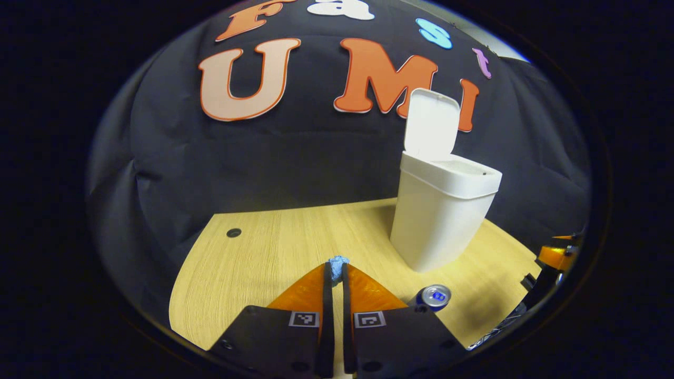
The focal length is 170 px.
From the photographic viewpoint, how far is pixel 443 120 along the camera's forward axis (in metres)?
0.340

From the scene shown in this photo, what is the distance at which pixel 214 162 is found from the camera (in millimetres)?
447

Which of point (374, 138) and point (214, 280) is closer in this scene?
point (214, 280)

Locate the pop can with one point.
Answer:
(434, 297)

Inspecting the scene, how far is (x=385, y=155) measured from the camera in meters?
0.551

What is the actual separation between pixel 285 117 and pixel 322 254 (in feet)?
1.509

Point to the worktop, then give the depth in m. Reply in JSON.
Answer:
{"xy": [264, 253], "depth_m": 0.453}

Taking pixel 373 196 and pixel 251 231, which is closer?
pixel 251 231

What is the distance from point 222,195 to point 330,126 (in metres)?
0.478

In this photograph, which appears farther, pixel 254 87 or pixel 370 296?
pixel 254 87

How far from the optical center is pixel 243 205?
580mm

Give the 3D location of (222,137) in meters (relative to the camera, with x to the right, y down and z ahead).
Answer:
(-0.352, -0.193, 0.408)

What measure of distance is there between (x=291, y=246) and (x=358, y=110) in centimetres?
50.8

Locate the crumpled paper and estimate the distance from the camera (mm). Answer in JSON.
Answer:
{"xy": [338, 262], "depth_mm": 138}

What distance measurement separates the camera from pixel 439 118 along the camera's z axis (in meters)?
0.337

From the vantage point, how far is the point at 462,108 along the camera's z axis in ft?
1.569

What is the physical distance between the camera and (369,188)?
2.086 feet

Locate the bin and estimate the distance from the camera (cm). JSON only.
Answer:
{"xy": [442, 210], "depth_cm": 26.4}

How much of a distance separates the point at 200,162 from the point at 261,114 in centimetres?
29.2

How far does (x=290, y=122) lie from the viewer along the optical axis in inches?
17.00

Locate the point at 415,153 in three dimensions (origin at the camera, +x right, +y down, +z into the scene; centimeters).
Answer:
(19.1, -10.8, 37.0)
